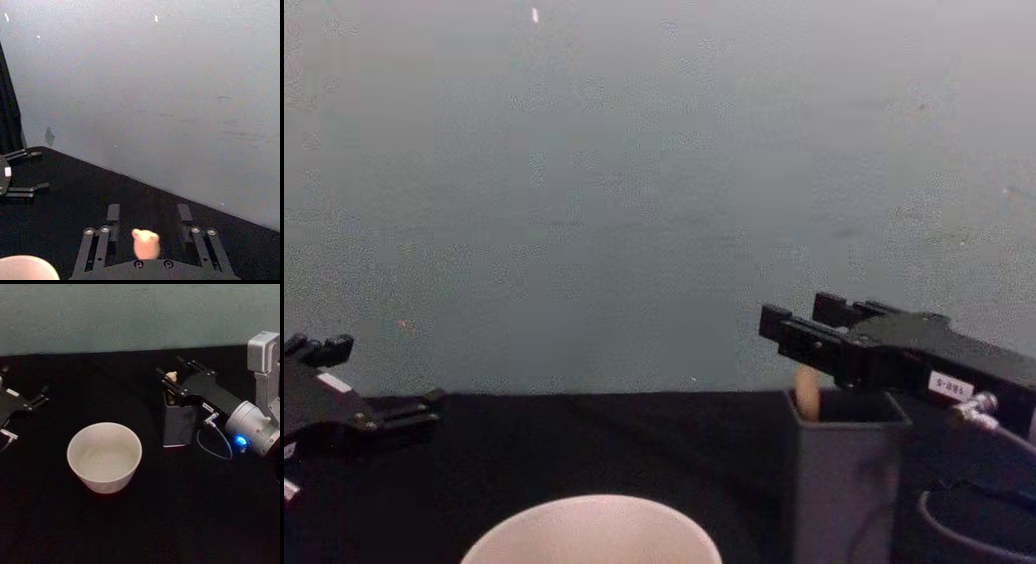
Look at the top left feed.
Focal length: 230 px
closer to camera: point x=59, y=152 or point x=164, y=165?
Point x=164, y=165 is nearer.

Tell me the distance from the viewpoint to point x=20, y=77. (in metres)
The camera is 0.824 meters from point x=20, y=77.

Is point x=222, y=13 less than 0.84 meters from the camera?
yes

Find the depth of point x=125, y=33. (in metres)
That's 0.480 meters.

how far away is point x=8, y=107 from the camera in this shot
(in metres)
The depth is 0.887 meters.

Straight-line distance, point x=59, y=152 to point x=222, y=13 in metres?
Looks like 0.640 meters.

